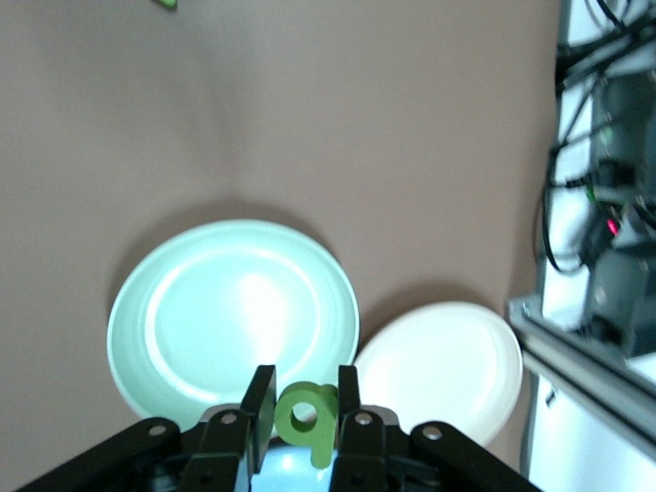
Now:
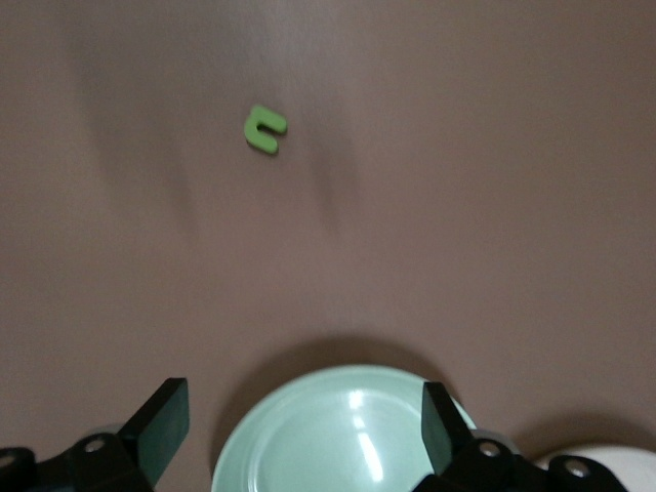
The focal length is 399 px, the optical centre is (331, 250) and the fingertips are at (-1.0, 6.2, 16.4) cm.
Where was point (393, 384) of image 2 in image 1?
[280, 243]
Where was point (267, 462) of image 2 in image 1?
[163, 309]
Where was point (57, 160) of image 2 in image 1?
out of view
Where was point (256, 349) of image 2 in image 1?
[154, 201]
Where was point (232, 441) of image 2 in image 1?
[130, 281]
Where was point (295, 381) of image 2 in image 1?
[191, 232]
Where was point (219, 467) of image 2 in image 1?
[117, 305]
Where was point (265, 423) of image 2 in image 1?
[164, 272]
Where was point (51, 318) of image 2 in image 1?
out of view
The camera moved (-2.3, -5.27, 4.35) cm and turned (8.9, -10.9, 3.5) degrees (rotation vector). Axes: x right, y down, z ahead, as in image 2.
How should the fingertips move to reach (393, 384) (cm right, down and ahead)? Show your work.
In image 1: (280, 243)
Lens distortion: small
With the camera's turn undone = (280, 243) rotated by (-8.9, 10.9, -3.5) degrees = (358, 306)
Parallax in y = 306 − 384 = -78 px
Pixels from centre = 306 − 250 = 56 px
Depth = (focal length × move down − pixels from centre × move ahead) / parallax = (399 × (-5.27) − 56 × 4.35) / (-78) = (-2102.73 − 243.6) / (-78) = -2346.33 / (-78) = 30.1 cm
Right of the camera = (x − centre x) × depth / focal length = (393 − 331) × 30.1 / 399 = 4.7 cm
Down from the camera = (y − centre y) × depth / focal length = (384 − 250) × 30.1 / 399 = 10.1 cm
Offset = (right, down, depth) − fingertips = (4.7, 10.1, 30.1) − (-1.0, 6.2, 16.4) = (5.7, 3.9, 13.7) cm
If I closed now, would that point be between the fingertips? no
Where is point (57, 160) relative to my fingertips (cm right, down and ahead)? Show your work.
In image 1: out of view, so can't triangulate
Estimated depth ≈ 25.5 cm
Right of the camera ≈ -17.7 cm
Down from the camera ≈ -5.8 cm
Offset = (right, down, depth) − fingertips = (-17.7, -5.8, 25.5) − (-1.0, 6.2, 16.4) = (-16.7, -12.0, 9.1) cm
If I closed now, would that point be between the fingertips? no
